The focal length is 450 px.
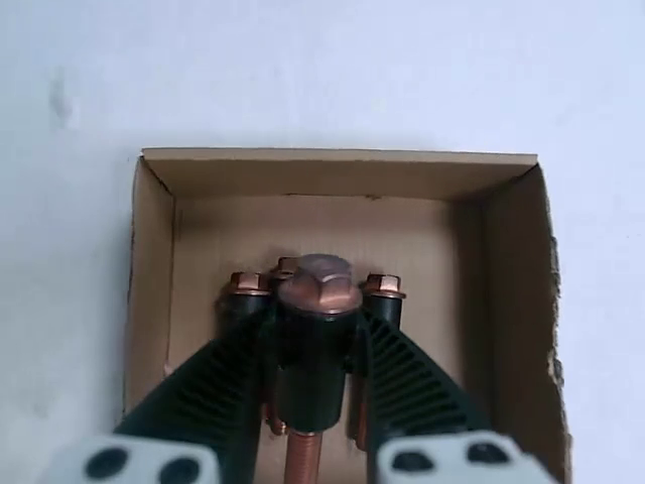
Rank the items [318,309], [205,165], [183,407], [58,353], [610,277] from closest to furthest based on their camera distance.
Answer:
1. [183,407]
2. [318,309]
3. [205,165]
4. [58,353]
5. [610,277]

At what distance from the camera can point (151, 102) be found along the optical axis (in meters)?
0.205

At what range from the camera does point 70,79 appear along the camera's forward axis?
20.4 centimetres

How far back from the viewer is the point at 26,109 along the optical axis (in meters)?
0.201

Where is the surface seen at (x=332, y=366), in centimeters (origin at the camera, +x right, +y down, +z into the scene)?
(0.0, 3.3, 12.2)

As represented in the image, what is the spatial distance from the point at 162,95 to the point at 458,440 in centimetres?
19.0

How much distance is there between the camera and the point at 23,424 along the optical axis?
18.4 cm

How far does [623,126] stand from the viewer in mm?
223

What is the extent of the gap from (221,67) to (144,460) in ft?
0.592

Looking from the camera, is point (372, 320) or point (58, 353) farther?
point (58, 353)

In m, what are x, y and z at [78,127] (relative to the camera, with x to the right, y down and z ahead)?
(-0.113, -0.051, 0.201)

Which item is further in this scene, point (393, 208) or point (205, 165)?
point (393, 208)

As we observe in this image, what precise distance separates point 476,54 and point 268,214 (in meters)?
0.127

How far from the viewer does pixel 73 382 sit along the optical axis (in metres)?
0.188

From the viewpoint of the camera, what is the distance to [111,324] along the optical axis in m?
0.192

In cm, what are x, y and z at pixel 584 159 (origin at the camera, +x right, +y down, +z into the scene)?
(12.0, -4.0, 21.9)

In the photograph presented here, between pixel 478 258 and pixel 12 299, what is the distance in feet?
0.656

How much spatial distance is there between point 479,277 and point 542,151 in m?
0.070

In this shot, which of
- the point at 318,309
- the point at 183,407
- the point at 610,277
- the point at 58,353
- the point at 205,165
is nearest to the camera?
the point at 183,407

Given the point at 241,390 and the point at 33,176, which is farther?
the point at 33,176

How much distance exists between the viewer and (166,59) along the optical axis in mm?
209

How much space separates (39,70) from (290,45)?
0.370 feet

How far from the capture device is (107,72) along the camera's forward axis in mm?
206
